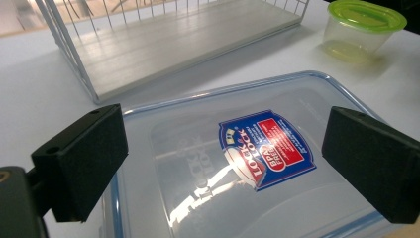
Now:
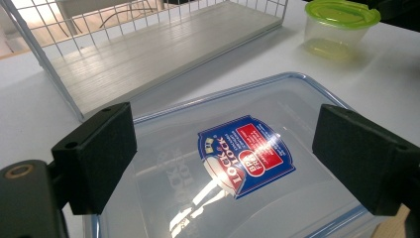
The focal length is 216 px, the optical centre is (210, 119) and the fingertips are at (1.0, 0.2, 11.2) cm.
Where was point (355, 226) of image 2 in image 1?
[369, 232]
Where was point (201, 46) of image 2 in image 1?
[218, 37]
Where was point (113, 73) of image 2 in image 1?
[129, 57]
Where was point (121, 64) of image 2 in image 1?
[137, 49]
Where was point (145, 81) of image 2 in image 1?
[161, 68]
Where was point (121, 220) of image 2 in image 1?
[140, 201]
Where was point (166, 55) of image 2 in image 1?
[183, 43]
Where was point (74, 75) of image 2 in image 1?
[90, 56]
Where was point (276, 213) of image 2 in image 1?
[296, 210]
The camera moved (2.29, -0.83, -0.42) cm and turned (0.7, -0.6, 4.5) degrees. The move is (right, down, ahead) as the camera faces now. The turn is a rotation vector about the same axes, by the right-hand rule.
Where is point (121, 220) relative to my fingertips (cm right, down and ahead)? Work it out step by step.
In image 1: (140, 201)
Lens distortion: small
With the camera's turn undone = (140, 201) rotated by (-0.7, 0.6, -4.5) degrees = (149, 209)
Parallax in x = 149 − 121 = 28 px
Pixels from centre = 149 − 210 = -61 px
Depth = (focal length × move right − pixels from centre × move ahead) ÷ parallax = (216 × 2.29 − (-61) × (-0.42)) ÷ 28 = (494.64 − 25.62) ÷ 28 = 469.02 ÷ 28 = 16.8 cm
Right of the camera ≈ -7.0 cm
Down from the camera ≈ 8.0 cm
Offset = (right, down, depth) − fingertips = (-7.0, 8.0, 16.8) − (1.0, 0.2, 11.2) = (-8.0, 7.8, 5.6) cm
Between the fingers? no
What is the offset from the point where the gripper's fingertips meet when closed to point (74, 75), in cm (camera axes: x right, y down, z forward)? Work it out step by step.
In image 1: (90, 56)
Lens distortion: small
With the camera's turn undone = (90, 56) rotated by (-0.7, 0.6, -4.5) degrees = (89, 69)
Parallax in x = 89 − 74 = 15 px
Pixels from centre = 89 − 210 = -121 px
Depth = (focal length × move right − pixels from centre × move ahead) ÷ parallax = (216 × 2.29 − (-121) × (-0.42)) ÷ 15 = (494.64 − 50.82) ÷ 15 = 443.82 ÷ 15 = 29.6 cm
Right of the camera ≈ -18.8 cm
Down from the camera ≈ -6.0 cm
Offset = (right, down, depth) − fingertips = (-18.8, -6.0, 29.6) − (1.0, 0.2, 11.2) = (-19.8, -6.2, 18.4) cm
Between the fingers? no
